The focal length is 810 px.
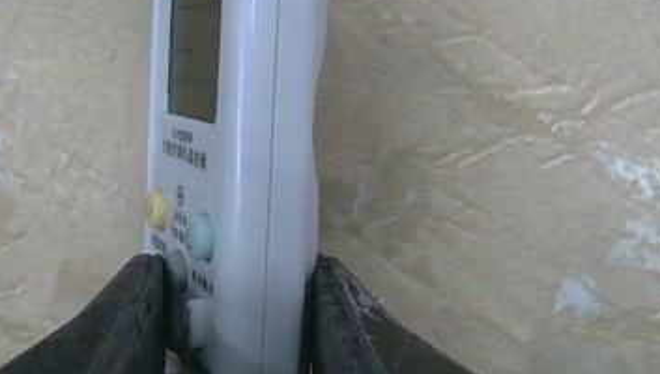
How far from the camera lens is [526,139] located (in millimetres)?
167

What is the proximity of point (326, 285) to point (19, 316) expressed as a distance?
9.4cm

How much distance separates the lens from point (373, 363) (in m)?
0.094

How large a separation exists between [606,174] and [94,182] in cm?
10.7

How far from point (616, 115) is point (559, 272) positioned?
3.3 cm

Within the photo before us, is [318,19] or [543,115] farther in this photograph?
[543,115]

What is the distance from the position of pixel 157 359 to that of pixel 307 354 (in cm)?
3.1

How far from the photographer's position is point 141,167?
0.176 m

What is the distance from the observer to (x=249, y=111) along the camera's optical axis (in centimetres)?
11.7

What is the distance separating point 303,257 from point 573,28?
0.077m

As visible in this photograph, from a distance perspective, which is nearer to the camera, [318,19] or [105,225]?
[318,19]

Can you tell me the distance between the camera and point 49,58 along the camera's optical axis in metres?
0.174

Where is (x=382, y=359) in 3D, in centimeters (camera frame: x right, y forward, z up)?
(0.6, 9.5, -2.0)

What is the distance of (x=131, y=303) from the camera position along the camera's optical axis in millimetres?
112

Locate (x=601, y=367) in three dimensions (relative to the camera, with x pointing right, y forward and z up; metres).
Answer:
(0.054, 0.172, -0.036)

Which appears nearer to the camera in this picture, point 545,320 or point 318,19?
point 318,19

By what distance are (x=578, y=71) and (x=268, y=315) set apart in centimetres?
8.3

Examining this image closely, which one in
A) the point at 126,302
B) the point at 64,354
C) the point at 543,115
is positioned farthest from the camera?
the point at 543,115

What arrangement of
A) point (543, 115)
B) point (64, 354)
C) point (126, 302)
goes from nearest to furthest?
point (64, 354)
point (126, 302)
point (543, 115)

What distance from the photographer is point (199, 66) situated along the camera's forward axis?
0.420 ft

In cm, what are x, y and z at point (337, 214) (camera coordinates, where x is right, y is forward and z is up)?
(0.1, 17.3, -0.6)

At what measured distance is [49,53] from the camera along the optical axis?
17.4cm

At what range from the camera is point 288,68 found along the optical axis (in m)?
0.118
